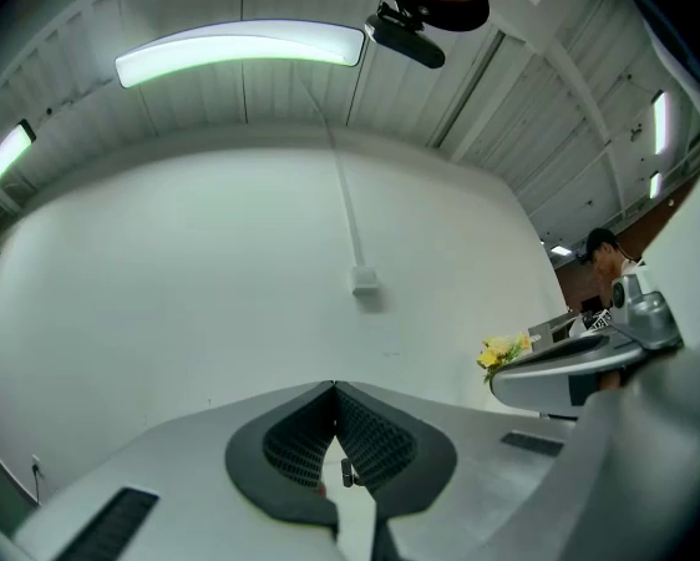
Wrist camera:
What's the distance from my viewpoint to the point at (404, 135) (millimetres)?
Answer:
1345 mm
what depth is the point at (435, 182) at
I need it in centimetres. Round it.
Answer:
115 cm
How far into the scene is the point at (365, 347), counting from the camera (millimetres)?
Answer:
595 mm
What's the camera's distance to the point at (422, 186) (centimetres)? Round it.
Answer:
108 cm
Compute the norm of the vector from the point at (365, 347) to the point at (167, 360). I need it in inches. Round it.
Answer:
26 in
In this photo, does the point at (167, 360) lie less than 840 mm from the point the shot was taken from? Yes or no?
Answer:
Yes
